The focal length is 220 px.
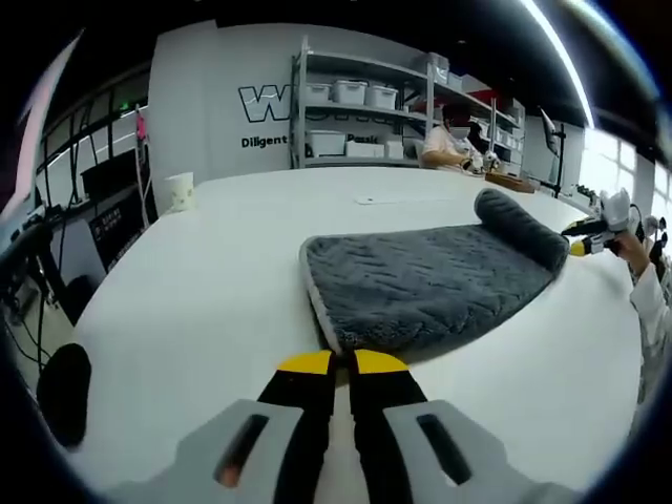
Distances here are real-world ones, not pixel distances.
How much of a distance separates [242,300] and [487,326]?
0.668 ft

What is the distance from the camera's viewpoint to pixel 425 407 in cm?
6.1

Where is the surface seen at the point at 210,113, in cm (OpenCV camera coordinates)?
(-144.9, -153.2, 179.6)

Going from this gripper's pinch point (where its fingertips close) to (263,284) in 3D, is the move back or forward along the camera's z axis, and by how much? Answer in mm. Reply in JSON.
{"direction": "forward", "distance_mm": 77}

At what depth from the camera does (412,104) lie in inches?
103.24

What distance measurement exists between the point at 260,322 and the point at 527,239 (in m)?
0.366

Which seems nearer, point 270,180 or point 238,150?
point 270,180

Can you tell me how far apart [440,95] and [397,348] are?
12.007 feet

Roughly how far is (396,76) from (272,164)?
6.300ft

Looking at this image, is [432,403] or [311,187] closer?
[432,403]

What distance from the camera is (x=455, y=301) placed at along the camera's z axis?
146mm

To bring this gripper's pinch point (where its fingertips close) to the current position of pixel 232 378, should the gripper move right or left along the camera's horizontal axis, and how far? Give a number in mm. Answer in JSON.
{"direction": "left", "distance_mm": 65}

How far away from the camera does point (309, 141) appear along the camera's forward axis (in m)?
2.144

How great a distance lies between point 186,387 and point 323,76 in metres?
2.968

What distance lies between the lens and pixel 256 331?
149 mm

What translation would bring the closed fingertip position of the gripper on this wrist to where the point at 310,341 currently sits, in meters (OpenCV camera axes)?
(-0.018, 0.012, 0.019)

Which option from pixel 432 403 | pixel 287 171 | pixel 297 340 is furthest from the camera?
pixel 287 171

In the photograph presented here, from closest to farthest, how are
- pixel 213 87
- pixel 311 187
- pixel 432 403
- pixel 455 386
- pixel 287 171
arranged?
1. pixel 432 403
2. pixel 455 386
3. pixel 311 187
4. pixel 287 171
5. pixel 213 87

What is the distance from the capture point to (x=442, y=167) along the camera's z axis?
4.438ft

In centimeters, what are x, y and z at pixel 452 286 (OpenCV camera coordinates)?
(9.3, 2.9, 16.7)

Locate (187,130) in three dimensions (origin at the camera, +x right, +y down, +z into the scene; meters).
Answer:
(-1.661, -1.310, 1.705)

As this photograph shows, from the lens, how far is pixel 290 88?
6.695 ft

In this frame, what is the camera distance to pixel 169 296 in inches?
6.70

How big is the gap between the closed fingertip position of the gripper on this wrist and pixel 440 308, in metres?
0.074

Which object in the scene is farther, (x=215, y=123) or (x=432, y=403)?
(x=215, y=123)

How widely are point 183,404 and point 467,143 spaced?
189.9 centimetres

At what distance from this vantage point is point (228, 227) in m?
0.329
